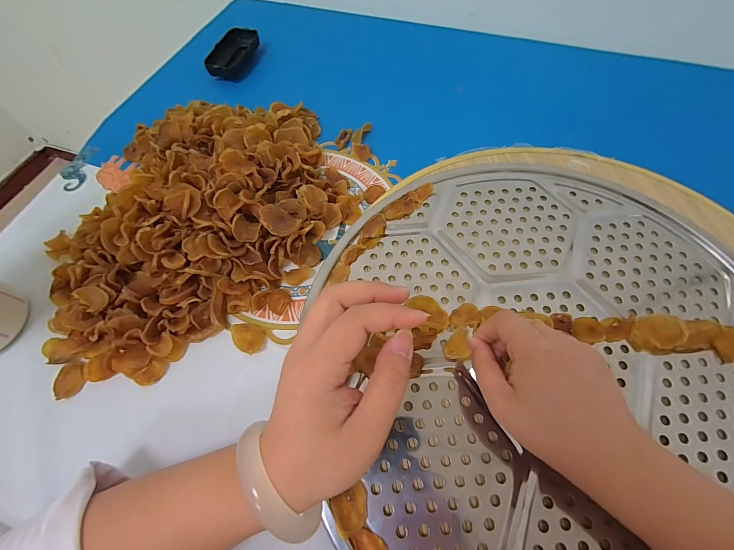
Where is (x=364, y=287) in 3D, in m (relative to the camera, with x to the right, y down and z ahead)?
(-0.002, 0.008, 0.196)

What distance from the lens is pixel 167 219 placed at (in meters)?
0.339

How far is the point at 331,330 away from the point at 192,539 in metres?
0.156

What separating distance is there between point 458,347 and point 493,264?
0.101 meters

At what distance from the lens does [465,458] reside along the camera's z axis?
0.256 metres

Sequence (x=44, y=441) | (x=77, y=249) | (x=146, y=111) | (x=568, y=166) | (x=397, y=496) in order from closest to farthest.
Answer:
(x=397, y=496), (x=44, y=441), (x=77, y=249), (x=568, y=166), (x=146, y=111)

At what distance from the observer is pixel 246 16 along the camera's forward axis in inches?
23.03

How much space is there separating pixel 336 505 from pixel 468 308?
199 millimetres

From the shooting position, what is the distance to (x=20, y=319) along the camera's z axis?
0.319m

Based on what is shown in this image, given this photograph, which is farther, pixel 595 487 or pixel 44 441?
pixel 44 441

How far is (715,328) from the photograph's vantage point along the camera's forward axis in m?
0.283

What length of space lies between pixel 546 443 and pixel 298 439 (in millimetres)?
152

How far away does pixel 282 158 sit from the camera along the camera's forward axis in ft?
1.228

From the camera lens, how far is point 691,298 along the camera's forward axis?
0.311m

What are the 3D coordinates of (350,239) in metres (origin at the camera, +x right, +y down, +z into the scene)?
(-0.018, -0.039, 0.350)

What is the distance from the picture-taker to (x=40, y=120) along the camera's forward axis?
131.9 centimetres

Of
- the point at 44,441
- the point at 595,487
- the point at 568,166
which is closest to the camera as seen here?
the point at 595,487

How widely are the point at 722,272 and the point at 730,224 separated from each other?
0.067 m

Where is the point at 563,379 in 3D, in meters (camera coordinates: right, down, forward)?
(0.123, 0.065, 0.199)

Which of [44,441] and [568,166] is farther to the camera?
[568,166]

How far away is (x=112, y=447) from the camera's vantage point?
272mm

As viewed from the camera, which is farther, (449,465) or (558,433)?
(449,465)

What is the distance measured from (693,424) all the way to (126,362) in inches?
19.55
